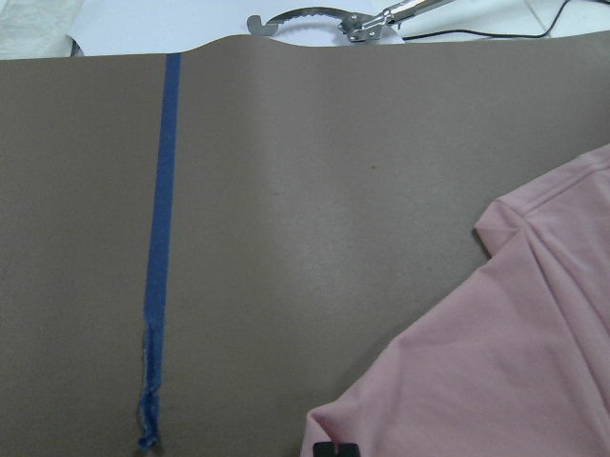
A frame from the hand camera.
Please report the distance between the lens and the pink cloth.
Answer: 20.2 cm
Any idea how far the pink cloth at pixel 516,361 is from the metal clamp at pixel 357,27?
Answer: 39.4 cm
